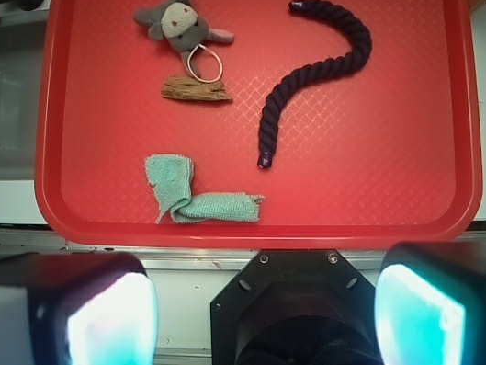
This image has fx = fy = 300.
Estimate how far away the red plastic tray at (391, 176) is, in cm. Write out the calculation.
True size ≈ 42.3 cm
Opposite edges: (41, 94), (475, 92)
Size in the image = √((475 - 41)² + (94 - 92)²) = 434 px
Distance from the camera = focal length × true size / size in the image = 300 × 42.3 / 434 = 29.2 cm
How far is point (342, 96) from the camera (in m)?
0.292
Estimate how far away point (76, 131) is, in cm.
29.6
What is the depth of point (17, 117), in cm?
31.4
